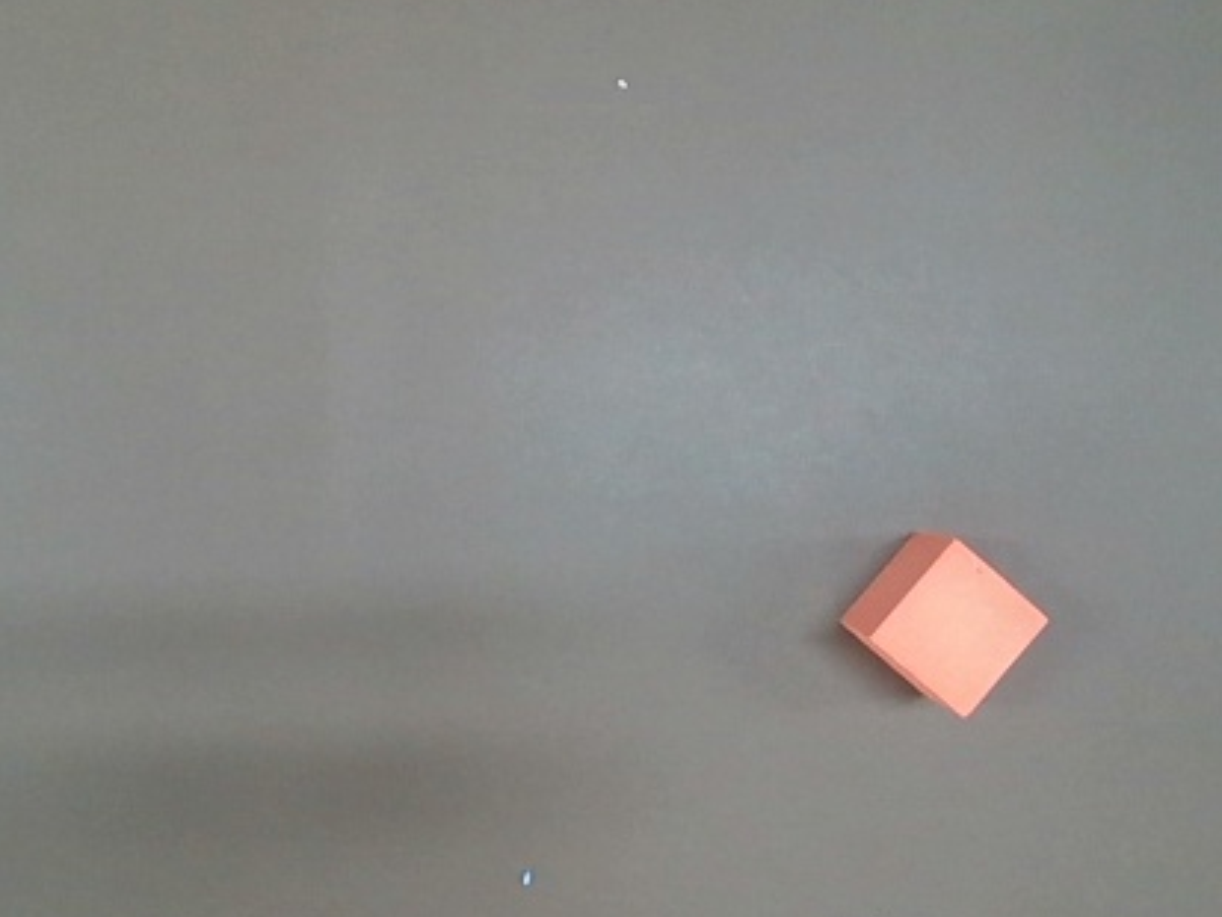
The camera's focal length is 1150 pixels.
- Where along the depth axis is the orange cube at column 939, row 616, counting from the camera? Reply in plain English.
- Roughly 0.525 m.
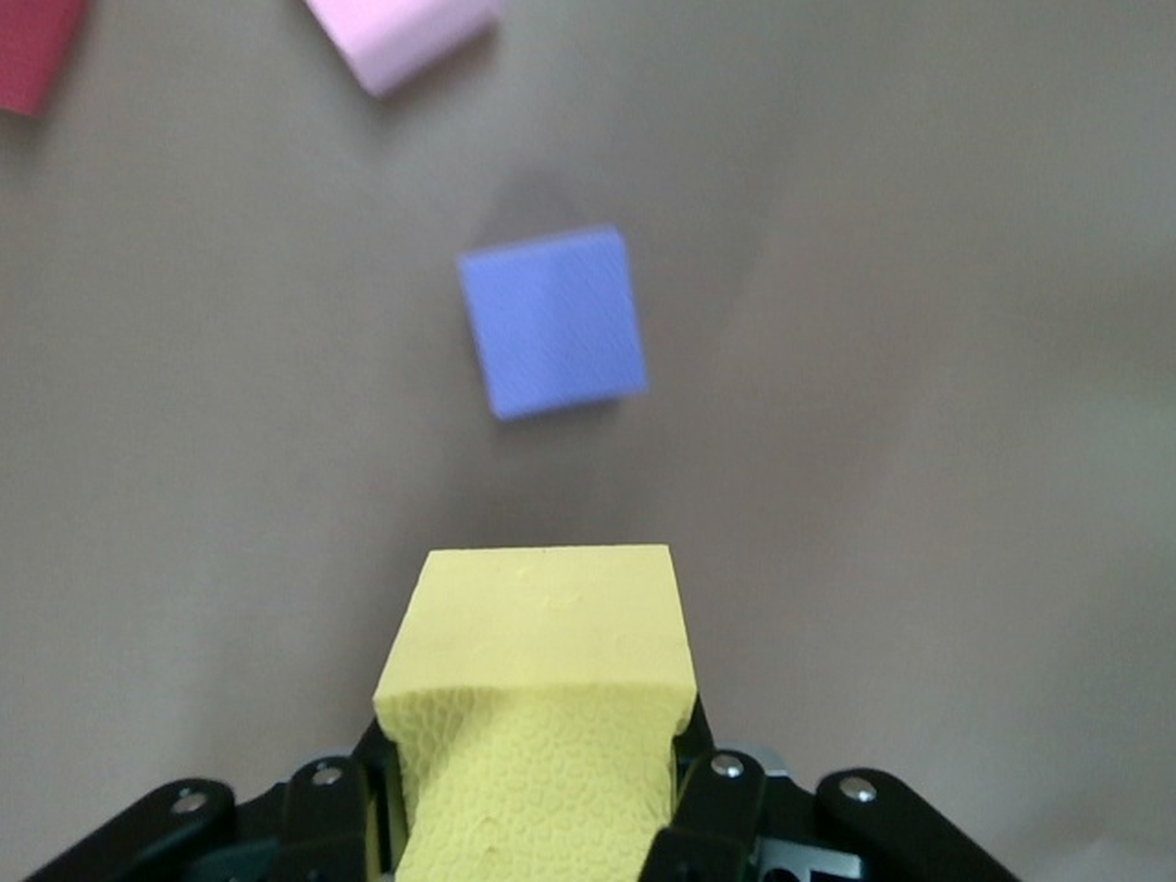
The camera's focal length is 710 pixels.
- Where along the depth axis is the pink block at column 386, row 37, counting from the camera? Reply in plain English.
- Roughly 0.247 m.
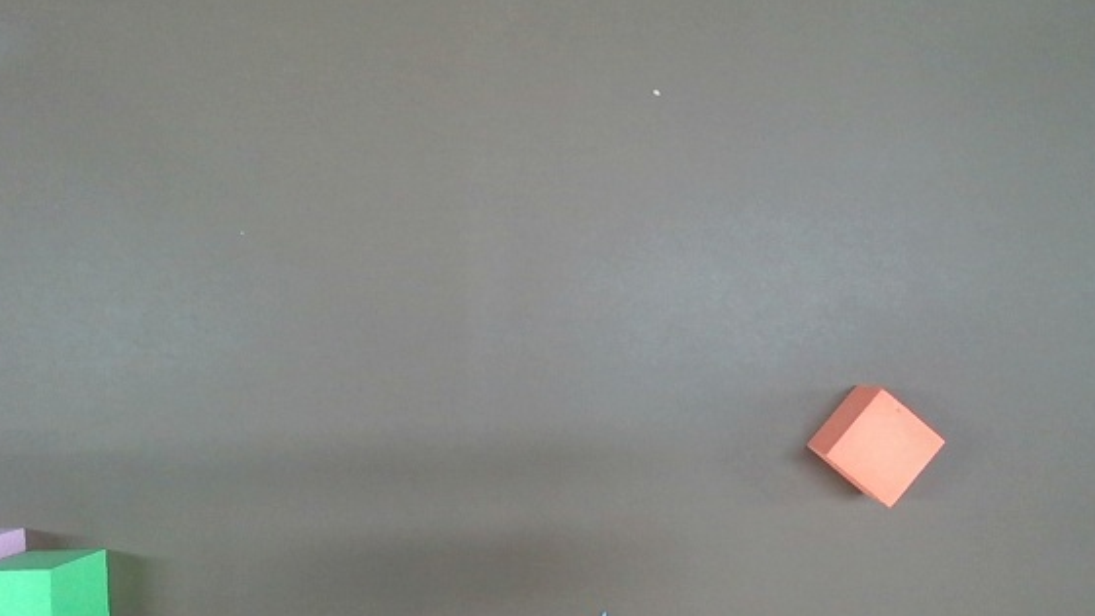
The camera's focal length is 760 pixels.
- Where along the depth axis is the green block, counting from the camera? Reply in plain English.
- Roughly 0.540 m.
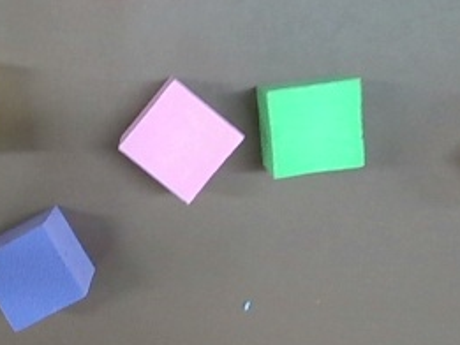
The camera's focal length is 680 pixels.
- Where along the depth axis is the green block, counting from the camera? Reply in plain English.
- Roughly 0.454 m.
